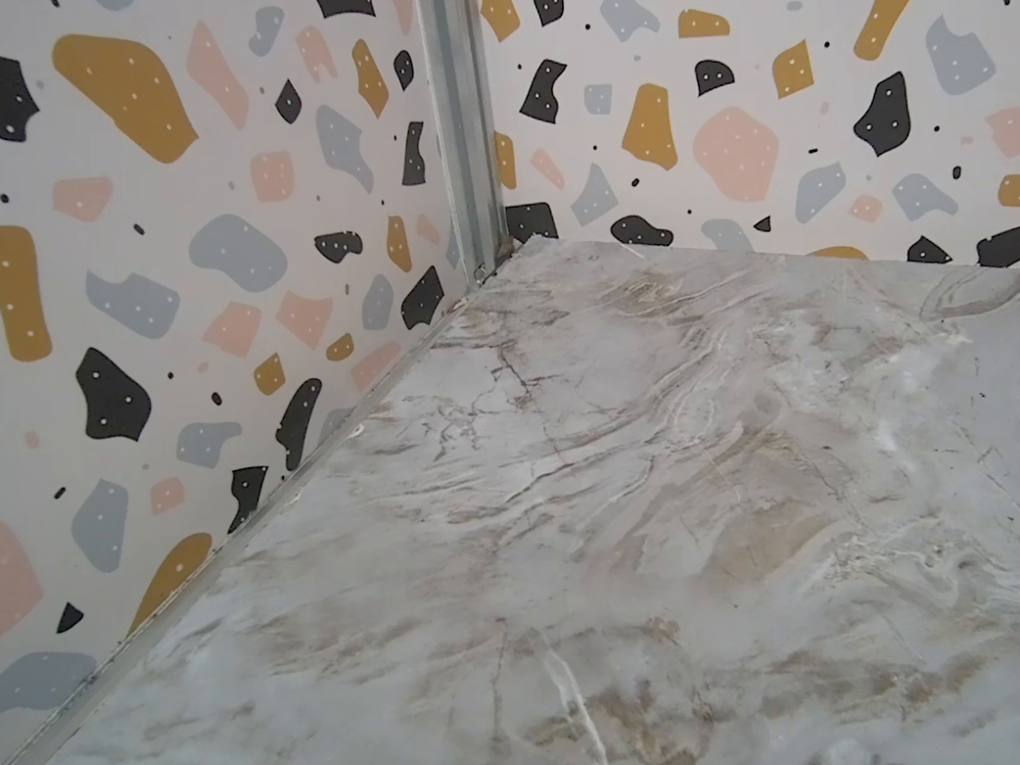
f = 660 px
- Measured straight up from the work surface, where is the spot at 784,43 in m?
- 0.119 m
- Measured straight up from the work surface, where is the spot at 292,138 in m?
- 0.116 m
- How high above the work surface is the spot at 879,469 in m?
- 0.000 m
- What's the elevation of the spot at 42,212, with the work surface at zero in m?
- 0.130 m
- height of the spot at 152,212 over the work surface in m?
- 0.113 m
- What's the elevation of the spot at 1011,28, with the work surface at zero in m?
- 0.120 m
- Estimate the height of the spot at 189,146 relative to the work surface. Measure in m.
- 0.132 m
